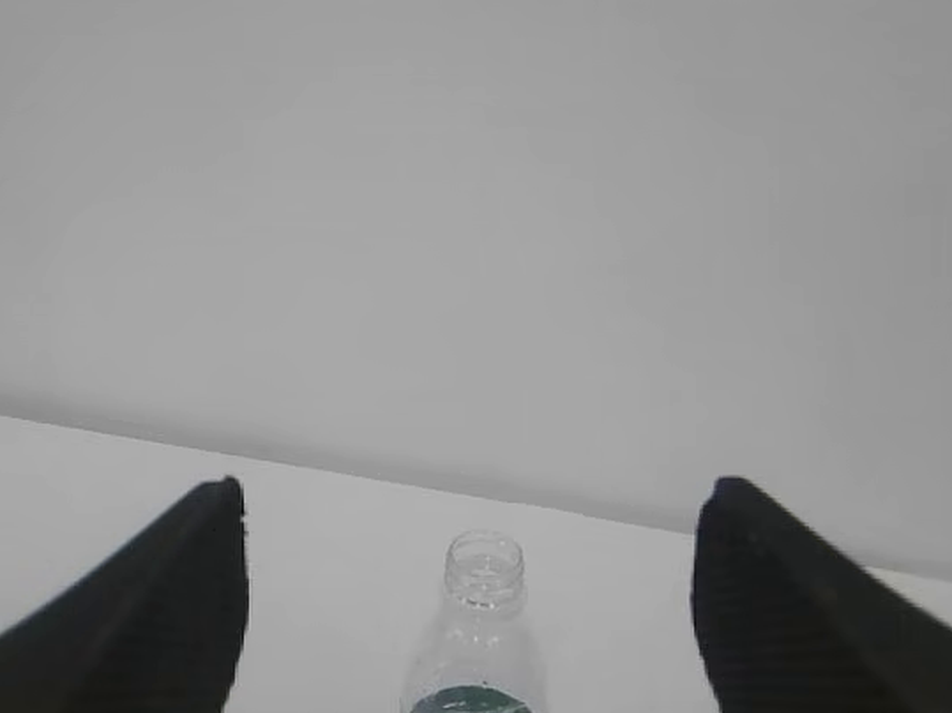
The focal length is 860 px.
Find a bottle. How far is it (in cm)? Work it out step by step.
Pixel: (472, 705)
Endpoints: (414, 658), (539, 658)
Size in the image = 539 - 414 = 125 px
True size: about 5.0 cm
Depth = focal length * true size / size in the image = 860 * 5.0 / 125 = 34.4 cm
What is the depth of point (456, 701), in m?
0.336
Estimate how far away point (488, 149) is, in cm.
55.9
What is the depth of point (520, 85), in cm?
53.8
